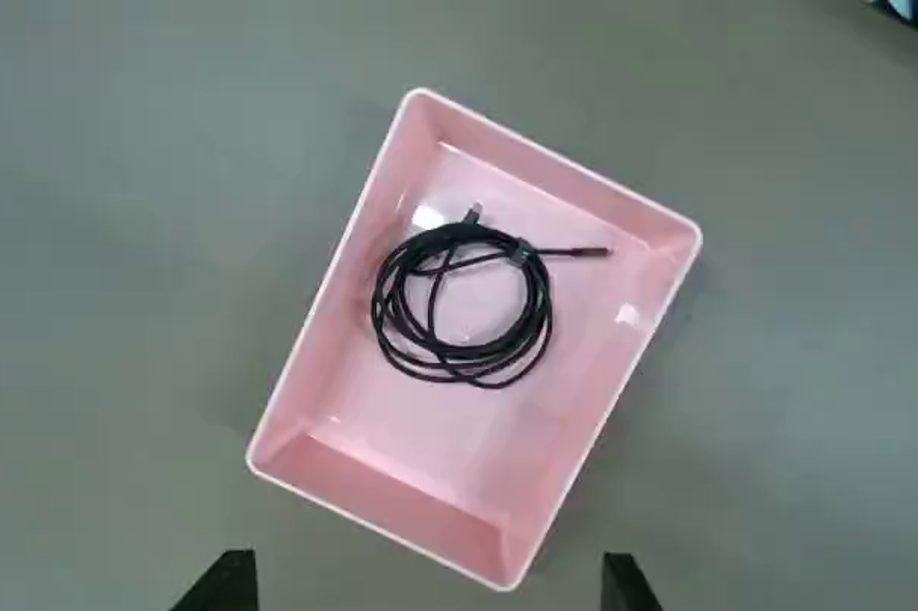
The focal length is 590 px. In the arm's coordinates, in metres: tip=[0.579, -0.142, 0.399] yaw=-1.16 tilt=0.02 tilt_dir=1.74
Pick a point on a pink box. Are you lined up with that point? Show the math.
Pink box: pixel (463, 472)
Spot straight below the gripper: (469, 374)
Error right in the picture ~ -0.007 m
Error up in the picture ~ -0.096 m
Picture right, in the arm's axes = (cos(yaw), sin(yaw)) = (cos(-1.16), sin(-1.16)) = (0.399, -0.917)
Picture up, in the arm's axes = (-sin(yaw), cos(yaw)) = (0.917, 0.399)
Move = error right * picture right + error up * picture up = -0.007 * (0.399, -0.917) + (-0.096) * (0.917, 0.399) = (-0.091, -0.032) m
Target = tip + move = (0.579, -0.142) + (-0.091, -0.032) = (0.488, -0.174) m
Length of the move = sqrt((-0.091)**2 + (-0.032)**2) = 0.096 m
Lined up (within 0.02 m)? 0.096 >= 0.02, so no
